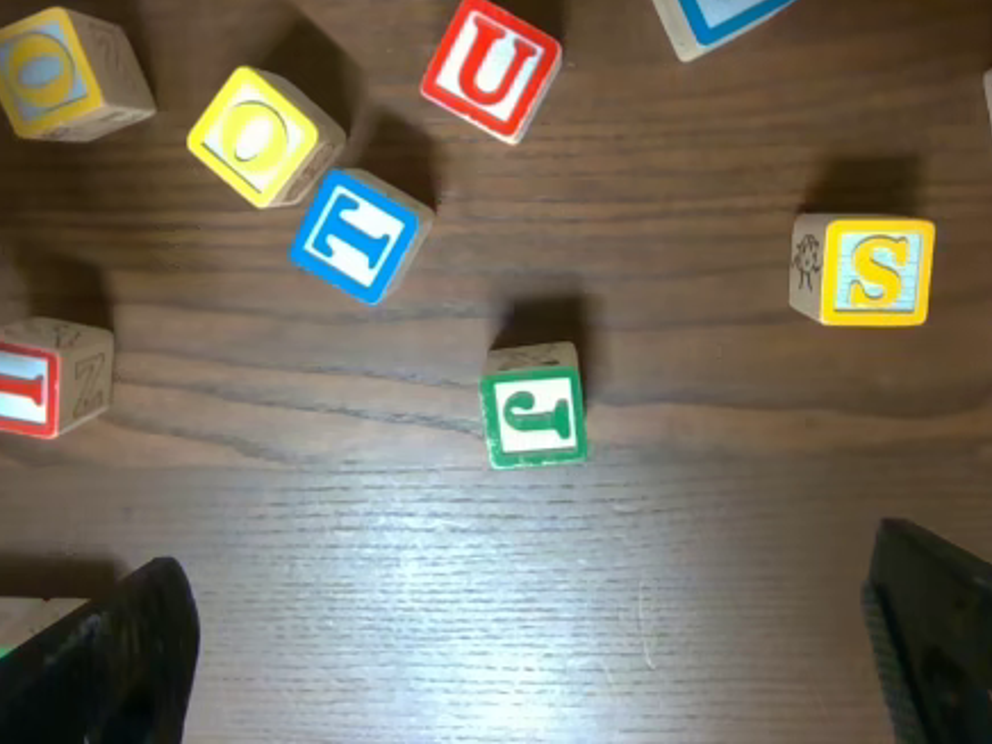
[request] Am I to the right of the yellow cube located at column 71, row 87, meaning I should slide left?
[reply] Yes
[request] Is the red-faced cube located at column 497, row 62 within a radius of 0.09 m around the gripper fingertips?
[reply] No
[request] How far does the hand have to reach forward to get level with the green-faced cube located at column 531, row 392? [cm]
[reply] The green-faced cube located at column 531, row 392: 12.1 cm.
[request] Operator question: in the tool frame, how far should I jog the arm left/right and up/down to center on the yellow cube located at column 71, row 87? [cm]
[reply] The alignment correction needed for the yellow cube located at column 71, row 87 in the gripper frame is 12.6 cm left and 4.7 cm up.
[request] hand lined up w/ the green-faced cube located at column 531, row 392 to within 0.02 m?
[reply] No
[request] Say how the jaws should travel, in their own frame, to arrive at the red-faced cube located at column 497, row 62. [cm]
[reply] You'd move 0.4 cm left, 5.4 cm up and 14.2 cm forward.
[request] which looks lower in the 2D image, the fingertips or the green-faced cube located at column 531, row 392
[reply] In the 2D image, the fingertips appear lower than the green-faced cube located at column 531, row 392.
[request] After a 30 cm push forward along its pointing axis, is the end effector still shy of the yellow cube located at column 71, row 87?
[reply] No
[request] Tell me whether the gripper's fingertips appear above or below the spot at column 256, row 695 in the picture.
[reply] In the picture, the gripper's fingertips are above the spot at column 256, row 695.
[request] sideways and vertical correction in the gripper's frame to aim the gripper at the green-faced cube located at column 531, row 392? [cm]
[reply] Go 0.6 cm right and 3.7 cm down.
